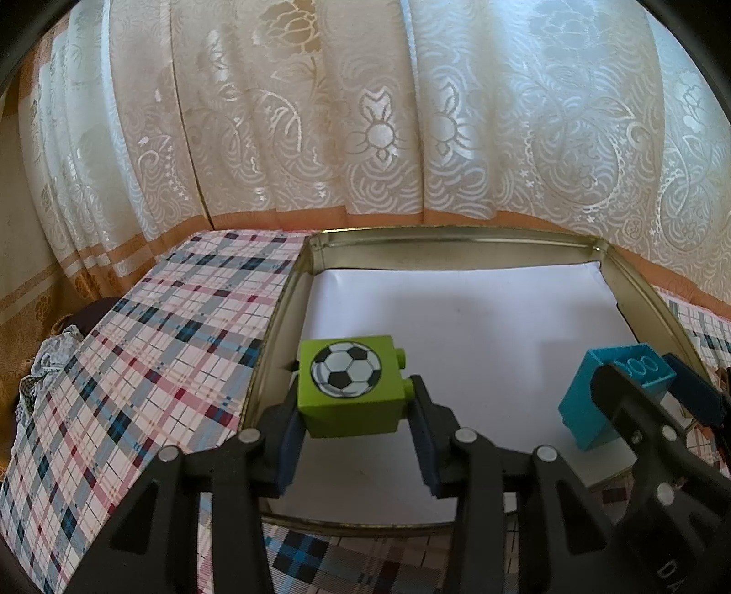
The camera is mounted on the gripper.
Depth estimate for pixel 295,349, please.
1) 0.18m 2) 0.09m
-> 1
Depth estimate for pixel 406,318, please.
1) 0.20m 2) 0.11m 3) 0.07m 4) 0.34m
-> 1
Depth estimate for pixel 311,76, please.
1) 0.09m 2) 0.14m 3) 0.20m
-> 3
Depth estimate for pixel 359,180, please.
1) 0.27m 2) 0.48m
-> 1
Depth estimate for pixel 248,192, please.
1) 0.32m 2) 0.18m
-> 1
